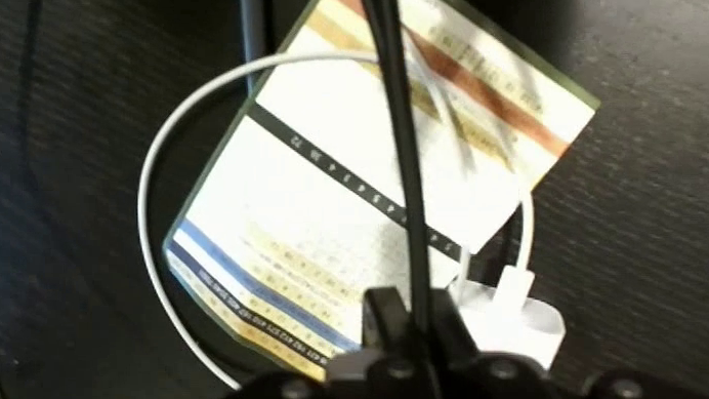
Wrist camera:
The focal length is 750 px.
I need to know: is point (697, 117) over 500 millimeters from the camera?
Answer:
No.
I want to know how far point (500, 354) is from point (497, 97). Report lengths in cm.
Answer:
Around 14.6 centimeters.
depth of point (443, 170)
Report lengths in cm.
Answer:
It's 27.3 centimeters away.
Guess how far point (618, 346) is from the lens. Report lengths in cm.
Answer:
It's 29.6 centimeters away.
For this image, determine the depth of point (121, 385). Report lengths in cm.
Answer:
Somewhere near 33.3 centimeters.
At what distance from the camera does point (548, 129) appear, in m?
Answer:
0.270 meters, roughly.
